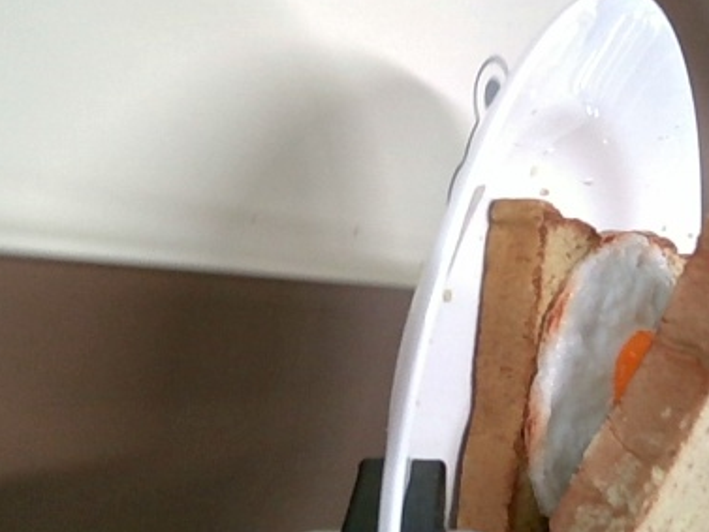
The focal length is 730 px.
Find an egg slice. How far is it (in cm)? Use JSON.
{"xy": [600, 322], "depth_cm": 19.8}
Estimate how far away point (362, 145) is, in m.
0.27
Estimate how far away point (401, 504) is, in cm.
12.7
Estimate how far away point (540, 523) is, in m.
0.19
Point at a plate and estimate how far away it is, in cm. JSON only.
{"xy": [587, 128], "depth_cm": 23.7}
